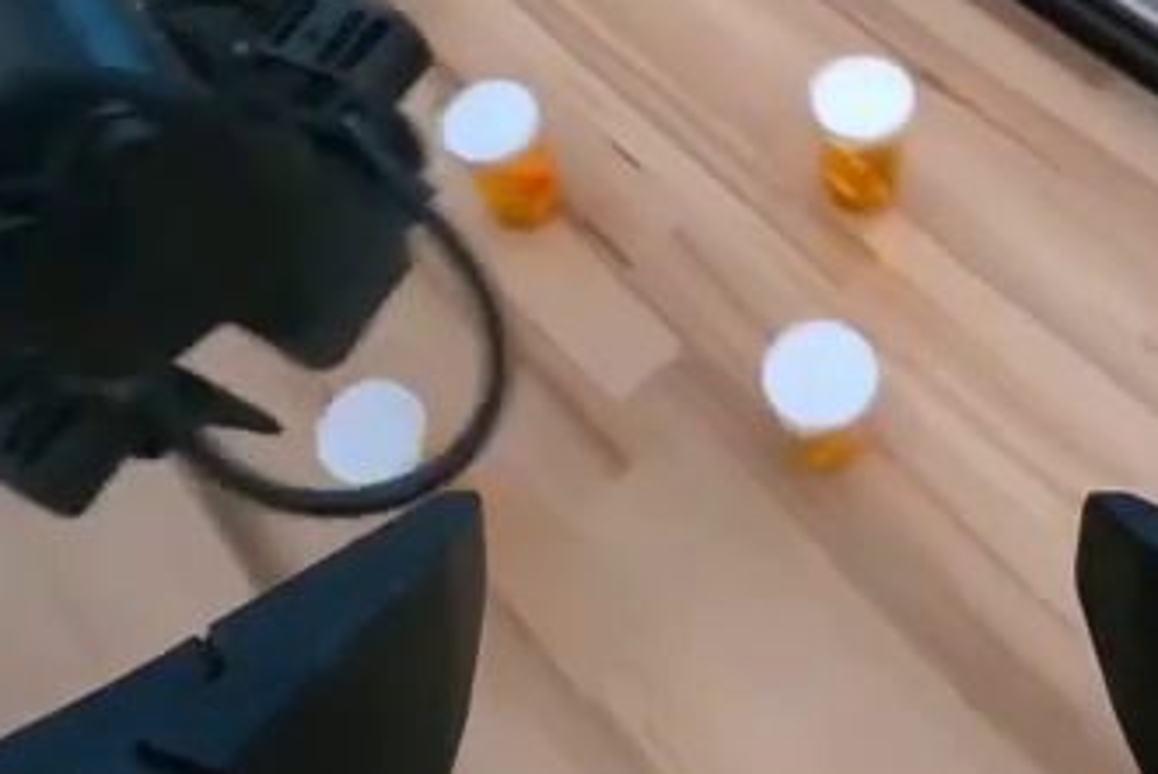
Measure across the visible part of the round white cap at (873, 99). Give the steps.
True size ~ 4.5 cm
Endpoints: (809, 99), (914, 99)
Size in pixels = 914 - 809 = 105 px
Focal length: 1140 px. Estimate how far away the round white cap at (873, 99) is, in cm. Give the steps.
Depth = focal length * true size / size in pixels = 1140 * 4.5 / 105 = 48.9 cm
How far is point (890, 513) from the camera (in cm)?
48.3
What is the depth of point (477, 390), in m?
0.534
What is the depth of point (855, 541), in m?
0.480
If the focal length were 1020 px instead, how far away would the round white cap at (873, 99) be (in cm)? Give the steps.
Depth = focal length * true size / size in pixels = 1020 * 4.5 / 105 = 43.7 cm
